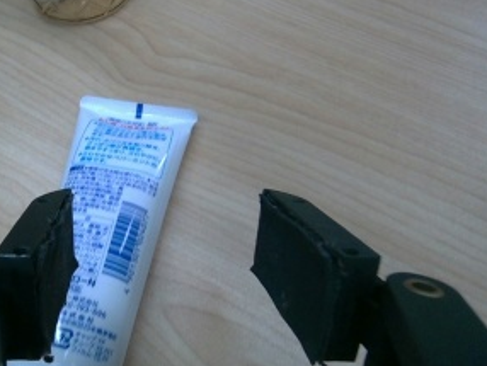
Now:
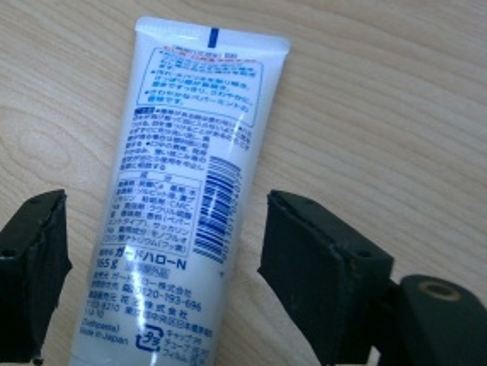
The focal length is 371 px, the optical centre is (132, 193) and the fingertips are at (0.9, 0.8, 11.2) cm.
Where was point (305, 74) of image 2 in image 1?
[212, 136]
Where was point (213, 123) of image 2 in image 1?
[127, 176]
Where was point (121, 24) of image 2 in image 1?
[70, 101]
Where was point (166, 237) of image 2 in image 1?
[82, 262]
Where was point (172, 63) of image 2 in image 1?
[103, 131]
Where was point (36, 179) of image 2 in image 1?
out of view
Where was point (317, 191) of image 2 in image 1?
[221, 229]
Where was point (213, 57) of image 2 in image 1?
[138, 125]
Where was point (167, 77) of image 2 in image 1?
[97, 142]
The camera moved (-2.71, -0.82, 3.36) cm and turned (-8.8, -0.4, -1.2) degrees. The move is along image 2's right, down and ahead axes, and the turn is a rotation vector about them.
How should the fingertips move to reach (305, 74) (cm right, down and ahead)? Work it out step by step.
Match in image 1: (212, 136)
Lens distortion: small
With the camera's turn undone = (212, 136) rotated by (8.8, 0.4, 1.2) degrees = (220, 77)
Shift in x = 220 - 305 = -85 px
Pixels from centre = 220 - 132 = 88 px
Depth = (focal length × move right - pixels from centre × move ahead) / shift = (371 × (-2.71) - 88 × 3.36) / (-85) = (-1005.41 - 295.68) / (-85) = -1301.09 / (-85) = 15.3 cm
Right of the camera = (x - centre x) × depth / focal length = (305 - 132) × 15.3 / 371 = 7.1 cm
Down from the camera = (y - centre y) × depth / focal length = (74 - 193) × 15.3 / 371 = -4.9 cm
From the fingertips = (right, down, depth) - fingertips = (7.1, -4.9, 15.3) - (0.9, 0.8, 11.2) = (6.2, -5.7, 4.1) cm
Between the fingers? no
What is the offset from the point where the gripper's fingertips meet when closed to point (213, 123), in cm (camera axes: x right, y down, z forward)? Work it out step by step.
Match in image 1: (127, 176)
Lens distortion: small
With the camera's turn undone = (127, 176) rotated by (8.8, 0.4, 1.2) degrees = (130, 118)
Shift in x = 130 - 213 = -83 px
Pixels from centre = 130 - 132 = -2 px
Depth = (focal length × move right - pixels from centre × move ahead) / shift = (371 × (-2.71) - (-2) × 3.36) / (-83) = (-1005.41 - (-6.72)) / (-83) = -998.69 / (-83) = 12.0 cm
Right of the camera = (x - centre x) × depth / focal length = (213 - 132) × 12.0 / 371 = 2.6 cm
Down from the camera = (y - centre y) × depth / focal length = (123 - 193) × 12.0 / 371 = -2.3 cm
From the fingertips = (right, down, depth) - fingertips = (2.6, -2.3, 12.0) - (0.9, 0.8, 11.2) = (1.7, -3.1, 0.8) cm
Between the fingers? no
